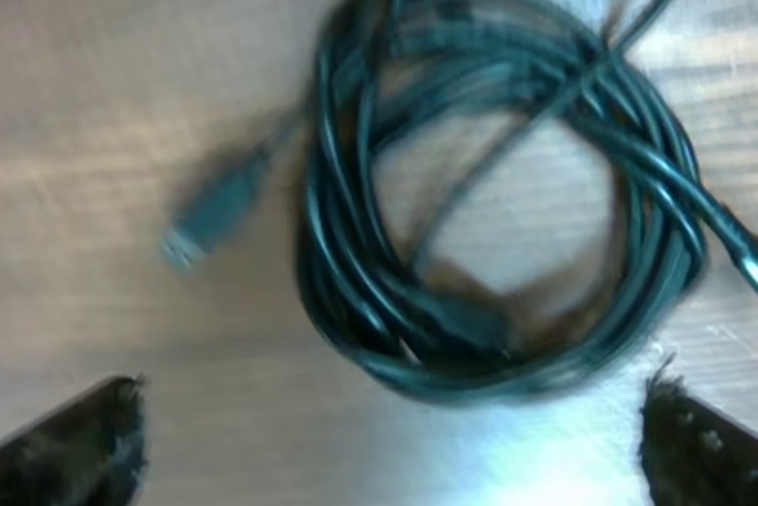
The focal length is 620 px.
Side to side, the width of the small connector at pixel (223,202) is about 1.6cm.
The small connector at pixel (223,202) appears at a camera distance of 18.9cm.
